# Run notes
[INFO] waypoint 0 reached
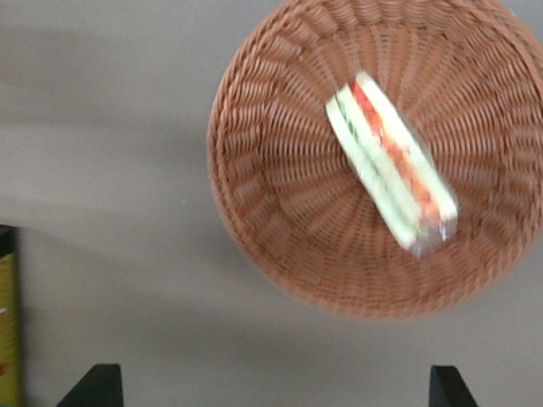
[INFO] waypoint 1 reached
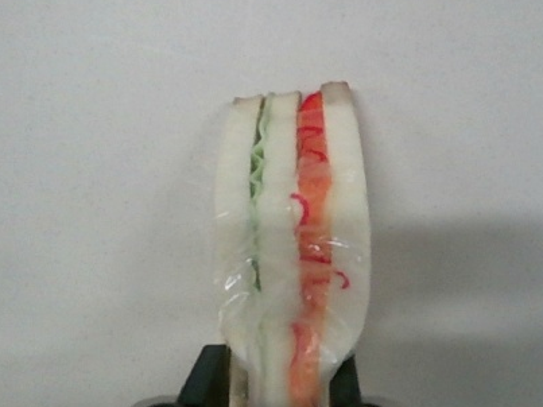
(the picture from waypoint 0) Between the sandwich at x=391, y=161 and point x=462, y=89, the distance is 11.4 centimeters.
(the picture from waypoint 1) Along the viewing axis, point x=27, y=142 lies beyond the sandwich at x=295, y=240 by 7.2 centimeters.
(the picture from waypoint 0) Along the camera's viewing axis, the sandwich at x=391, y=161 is 38.6 centimeters out.
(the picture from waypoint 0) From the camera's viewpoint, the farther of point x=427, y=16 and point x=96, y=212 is point x=96, y=212.
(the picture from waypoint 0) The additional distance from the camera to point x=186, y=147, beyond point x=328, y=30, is 6.9 centimeters.
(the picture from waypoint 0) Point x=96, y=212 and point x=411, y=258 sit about 31.3 centimeters from each other.
